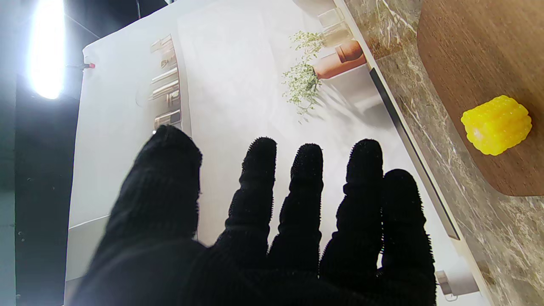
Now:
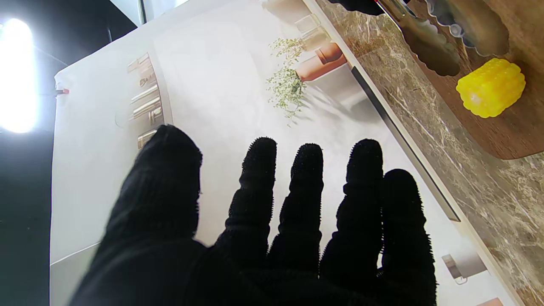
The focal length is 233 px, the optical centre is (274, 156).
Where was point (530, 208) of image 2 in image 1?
[525, 244]
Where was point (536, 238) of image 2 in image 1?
[527, 274]
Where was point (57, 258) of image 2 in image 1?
[76, 223]
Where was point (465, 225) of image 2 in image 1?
[463, 245]
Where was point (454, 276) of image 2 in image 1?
[444, 292]
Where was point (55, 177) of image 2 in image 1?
[78, 148]
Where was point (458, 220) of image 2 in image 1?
[457, 238]
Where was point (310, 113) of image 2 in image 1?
[322, 112]
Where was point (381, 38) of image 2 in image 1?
[400, 47]
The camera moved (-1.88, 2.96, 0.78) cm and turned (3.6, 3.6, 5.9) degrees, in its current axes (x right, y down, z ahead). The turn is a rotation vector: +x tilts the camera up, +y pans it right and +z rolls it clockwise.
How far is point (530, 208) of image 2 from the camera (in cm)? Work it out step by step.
Match in image 1: (525, 244)
Lens distortion: too large to triangulate
Estimated depth ≈ 27.0 cm
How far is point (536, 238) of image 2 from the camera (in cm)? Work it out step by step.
Match in image 1: (527, 274)
Lens distortion: too large to triangulate
Estimated depth ≈ 28.0 cm
